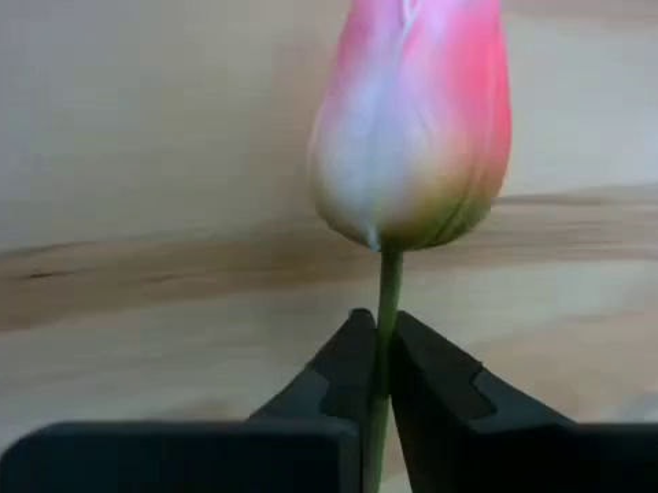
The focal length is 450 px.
What is the distance between the camera and point (195, 244)? Roughly is fine. 4 in
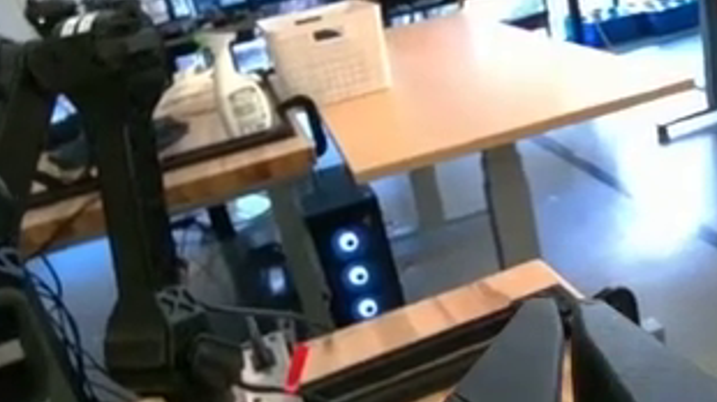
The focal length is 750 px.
What is the distance between the camera and point (556, 112)? Roughly is fine. 59 in
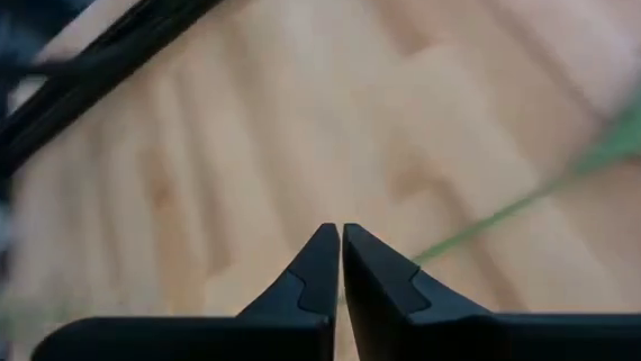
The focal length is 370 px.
What is the distance between the camera and point (98, 225)? Roughly is fine. 15 in
